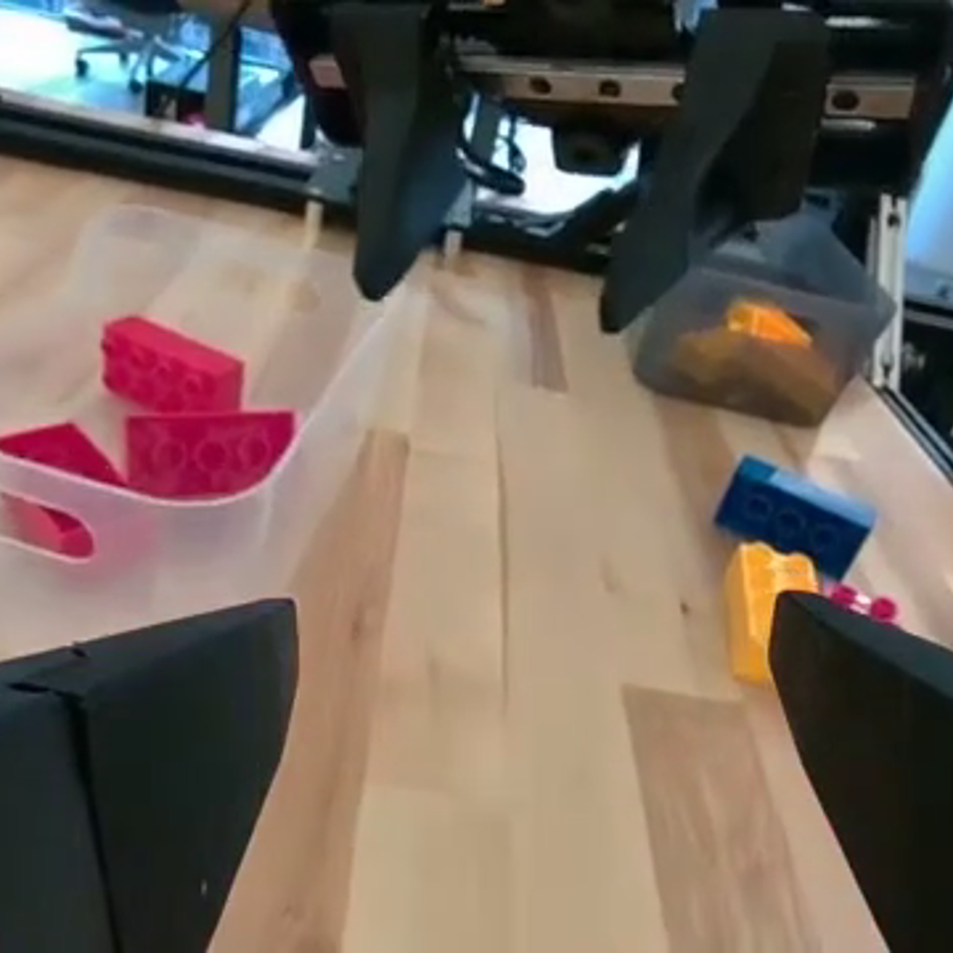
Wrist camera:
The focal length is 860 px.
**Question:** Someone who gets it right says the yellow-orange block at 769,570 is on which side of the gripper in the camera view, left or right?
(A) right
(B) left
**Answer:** A

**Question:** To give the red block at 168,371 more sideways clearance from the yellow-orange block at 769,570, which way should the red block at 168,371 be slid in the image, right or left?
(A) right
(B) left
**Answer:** B

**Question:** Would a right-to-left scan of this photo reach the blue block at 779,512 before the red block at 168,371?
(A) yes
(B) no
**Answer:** A

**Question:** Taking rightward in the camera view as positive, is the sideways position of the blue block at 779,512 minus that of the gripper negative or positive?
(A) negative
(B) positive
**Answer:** B

